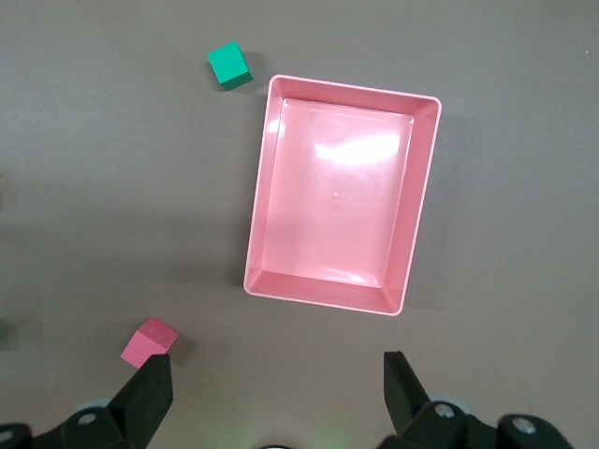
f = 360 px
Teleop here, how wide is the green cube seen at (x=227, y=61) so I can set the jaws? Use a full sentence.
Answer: A grasp on the green cube seen at (x=227, y=61) requires a jaw opening of about 50 mm.
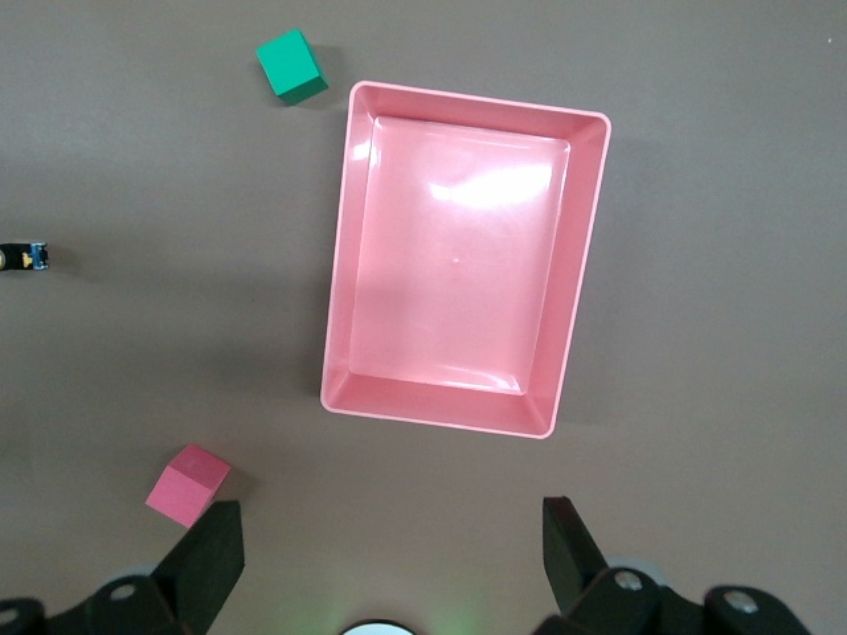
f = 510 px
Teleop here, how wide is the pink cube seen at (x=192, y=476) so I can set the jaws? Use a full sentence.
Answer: A grasp on the pink cube seen at (x=192, y=476) requires a jaw opening of about 63 mm.
